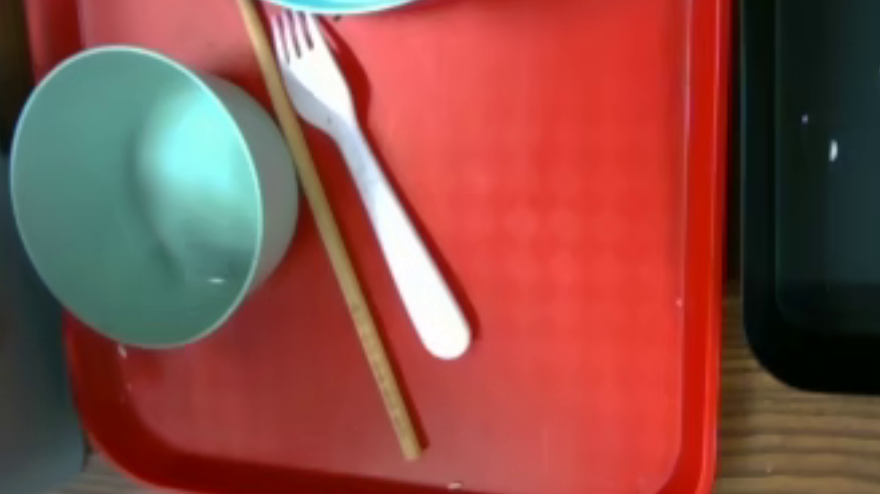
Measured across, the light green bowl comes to 11.5 cm.
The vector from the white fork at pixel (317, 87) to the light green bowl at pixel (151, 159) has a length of 9.2 cm.
